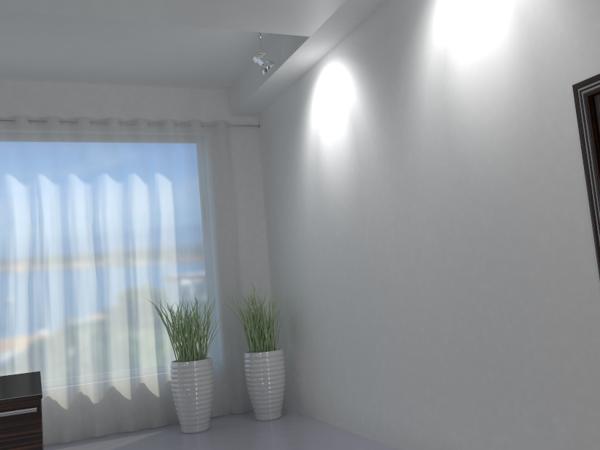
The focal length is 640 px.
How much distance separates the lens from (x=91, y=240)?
6411 millimetres

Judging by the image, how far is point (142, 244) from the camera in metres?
6.61

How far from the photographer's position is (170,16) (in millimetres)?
4546

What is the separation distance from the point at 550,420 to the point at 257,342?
137 inches

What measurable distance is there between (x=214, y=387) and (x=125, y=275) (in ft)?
4.78

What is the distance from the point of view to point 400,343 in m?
4.60

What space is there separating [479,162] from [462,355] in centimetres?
118

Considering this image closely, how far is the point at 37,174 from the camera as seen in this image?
6360mm

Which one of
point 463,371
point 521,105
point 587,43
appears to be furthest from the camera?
point 463,371

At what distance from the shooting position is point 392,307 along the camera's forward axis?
4684mm

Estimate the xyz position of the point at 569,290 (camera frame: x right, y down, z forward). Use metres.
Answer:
(1.31, 0.32, 3.09)

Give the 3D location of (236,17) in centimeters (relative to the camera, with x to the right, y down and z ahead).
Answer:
(-46, -150, 464)

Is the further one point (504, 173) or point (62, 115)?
point (62, 115)

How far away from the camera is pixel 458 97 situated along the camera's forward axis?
151 inches

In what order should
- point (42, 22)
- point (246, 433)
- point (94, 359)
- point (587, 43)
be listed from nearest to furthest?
point (587, 43) < point (42, 22) < point (246, 433) < point (94, 359)

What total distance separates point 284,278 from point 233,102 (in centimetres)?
203

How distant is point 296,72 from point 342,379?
278 cm

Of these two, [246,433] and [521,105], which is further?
[246,433]

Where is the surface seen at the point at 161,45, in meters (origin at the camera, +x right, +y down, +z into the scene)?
(-1.25, -1.62, 5.82)

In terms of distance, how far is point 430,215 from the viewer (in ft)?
13.7

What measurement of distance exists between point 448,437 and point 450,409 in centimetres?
19

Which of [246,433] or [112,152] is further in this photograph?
[112,152]

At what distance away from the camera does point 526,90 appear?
3294 millimetres
